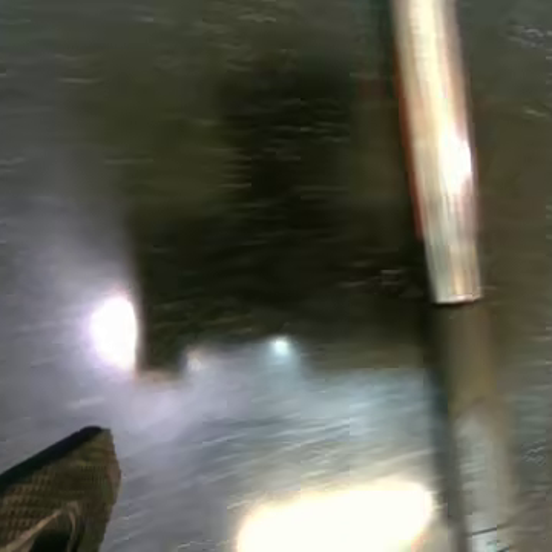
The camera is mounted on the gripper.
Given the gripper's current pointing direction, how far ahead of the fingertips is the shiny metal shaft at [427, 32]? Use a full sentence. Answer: To be level with the shiny metal shaft at [427, 32], the gripper must still advance 78 mm.
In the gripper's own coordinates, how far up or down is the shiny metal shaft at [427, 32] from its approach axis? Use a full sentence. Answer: In the wrist camera image, the vertical offset of the shiny metal shaft at [427, 32] from the gripper's pointing line is 69 mm up.
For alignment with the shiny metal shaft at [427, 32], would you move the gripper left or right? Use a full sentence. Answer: To center on the shiny metal shaft at [427, 32], the arm must translate right.
